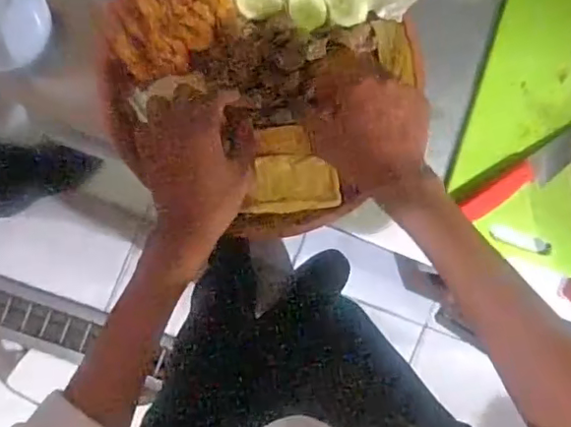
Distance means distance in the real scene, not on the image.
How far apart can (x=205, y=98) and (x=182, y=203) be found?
9.4 cm

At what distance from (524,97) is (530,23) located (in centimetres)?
8.6

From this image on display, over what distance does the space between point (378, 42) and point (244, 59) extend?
5.55 inches

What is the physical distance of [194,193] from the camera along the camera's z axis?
0.478 meters

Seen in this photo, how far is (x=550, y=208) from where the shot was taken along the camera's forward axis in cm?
65.3

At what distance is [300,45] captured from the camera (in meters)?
0.553

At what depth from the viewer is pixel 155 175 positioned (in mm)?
475

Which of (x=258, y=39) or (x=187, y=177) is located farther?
(x=258, y=39)

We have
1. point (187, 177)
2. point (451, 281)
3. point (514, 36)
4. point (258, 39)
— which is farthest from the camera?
point (514, 36)

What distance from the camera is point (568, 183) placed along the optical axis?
65.7 cm

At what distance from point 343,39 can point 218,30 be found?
13.1cm

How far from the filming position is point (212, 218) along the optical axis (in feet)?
1.578

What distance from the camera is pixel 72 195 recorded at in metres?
1.346

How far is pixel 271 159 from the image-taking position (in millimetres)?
568

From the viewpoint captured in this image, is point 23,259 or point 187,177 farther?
point 23,259

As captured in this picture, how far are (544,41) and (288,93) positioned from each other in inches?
12.02

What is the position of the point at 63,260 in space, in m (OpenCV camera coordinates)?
(-0.553, 0.113, 1.397)

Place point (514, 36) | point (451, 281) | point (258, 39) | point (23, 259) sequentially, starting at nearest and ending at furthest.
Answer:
point (451, 281), point (258, 39), point (514, 36), point (23, 259)

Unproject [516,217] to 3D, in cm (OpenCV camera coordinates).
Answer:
(26.0, 0.3, 65.0)

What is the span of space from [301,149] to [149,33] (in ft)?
0.614

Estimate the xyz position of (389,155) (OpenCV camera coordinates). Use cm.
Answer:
(8.1, -4.6, 44.2)

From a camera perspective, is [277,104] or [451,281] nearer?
[451,281]

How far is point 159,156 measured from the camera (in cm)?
47.6
